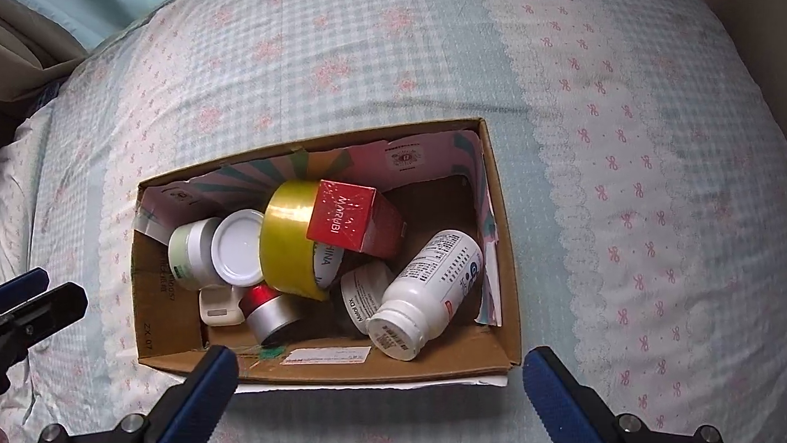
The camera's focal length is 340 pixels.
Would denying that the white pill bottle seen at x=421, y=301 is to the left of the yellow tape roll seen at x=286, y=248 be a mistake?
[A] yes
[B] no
B
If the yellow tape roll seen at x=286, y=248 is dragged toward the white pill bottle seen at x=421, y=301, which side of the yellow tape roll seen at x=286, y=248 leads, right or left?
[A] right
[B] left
A
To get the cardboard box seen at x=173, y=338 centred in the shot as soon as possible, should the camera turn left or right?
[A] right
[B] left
B
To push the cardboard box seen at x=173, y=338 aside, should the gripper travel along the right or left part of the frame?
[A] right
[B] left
B
